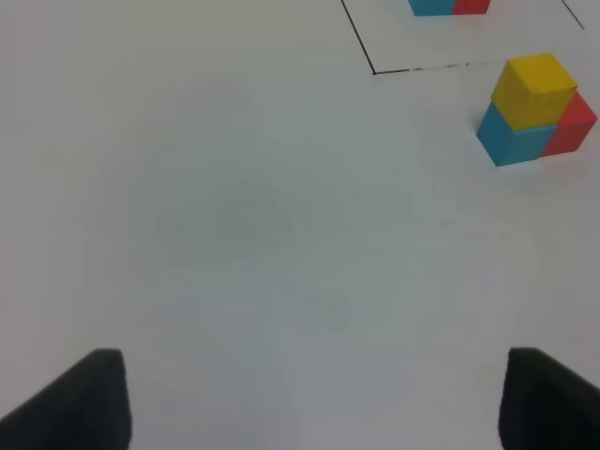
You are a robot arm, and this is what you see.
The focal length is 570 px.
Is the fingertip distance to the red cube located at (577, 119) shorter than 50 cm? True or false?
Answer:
true
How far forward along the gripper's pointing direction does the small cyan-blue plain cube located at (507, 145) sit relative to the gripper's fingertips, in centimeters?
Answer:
33.8 cm
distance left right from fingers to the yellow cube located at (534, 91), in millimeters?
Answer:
right by 162 mm
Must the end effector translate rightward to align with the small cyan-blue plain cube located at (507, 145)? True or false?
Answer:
true
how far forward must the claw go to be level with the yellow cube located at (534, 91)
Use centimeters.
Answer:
31.1 cm
